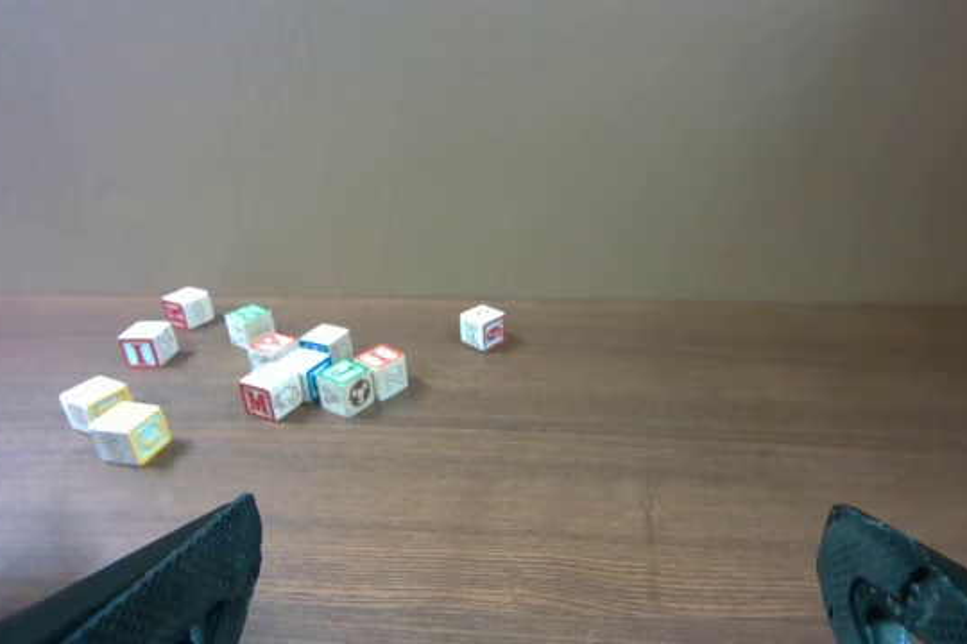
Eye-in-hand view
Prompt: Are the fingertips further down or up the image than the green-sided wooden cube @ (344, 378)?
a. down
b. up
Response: a

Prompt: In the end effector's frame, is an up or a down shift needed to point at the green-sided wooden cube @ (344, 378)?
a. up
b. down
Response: b

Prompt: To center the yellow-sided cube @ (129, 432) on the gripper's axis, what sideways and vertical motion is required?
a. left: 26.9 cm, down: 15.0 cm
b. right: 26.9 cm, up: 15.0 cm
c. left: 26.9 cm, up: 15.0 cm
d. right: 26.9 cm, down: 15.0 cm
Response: a

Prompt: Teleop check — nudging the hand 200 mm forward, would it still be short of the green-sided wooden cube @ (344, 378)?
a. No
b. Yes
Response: b

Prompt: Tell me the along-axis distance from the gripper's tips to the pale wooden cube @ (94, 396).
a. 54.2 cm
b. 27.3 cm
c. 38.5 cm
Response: b

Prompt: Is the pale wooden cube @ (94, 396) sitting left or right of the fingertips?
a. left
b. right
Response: a

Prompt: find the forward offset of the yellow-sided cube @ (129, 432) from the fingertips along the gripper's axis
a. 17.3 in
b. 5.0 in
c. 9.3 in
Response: c

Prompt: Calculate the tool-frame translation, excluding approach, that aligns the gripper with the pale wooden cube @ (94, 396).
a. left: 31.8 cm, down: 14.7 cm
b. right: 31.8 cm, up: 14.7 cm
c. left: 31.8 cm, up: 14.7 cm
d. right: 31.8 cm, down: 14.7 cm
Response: a

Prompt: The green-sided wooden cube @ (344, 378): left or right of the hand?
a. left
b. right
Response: a

